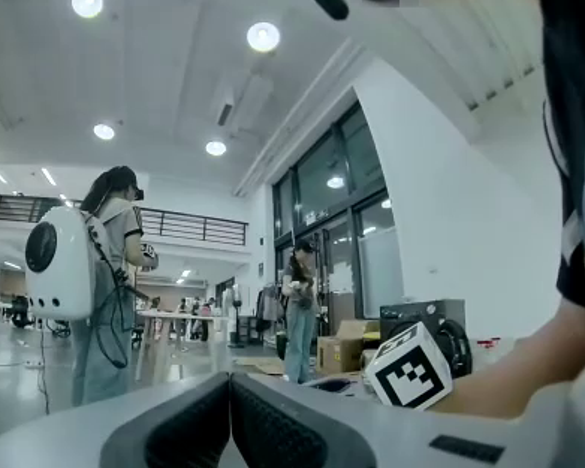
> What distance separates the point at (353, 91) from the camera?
~4.106 metres
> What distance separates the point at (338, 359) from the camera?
~2.517 metres
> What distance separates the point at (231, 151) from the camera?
~6.378 metres
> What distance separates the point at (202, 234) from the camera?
~5.964 metres
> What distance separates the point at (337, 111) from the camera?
~4.513 metres
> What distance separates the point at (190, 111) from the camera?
~5.182 metres
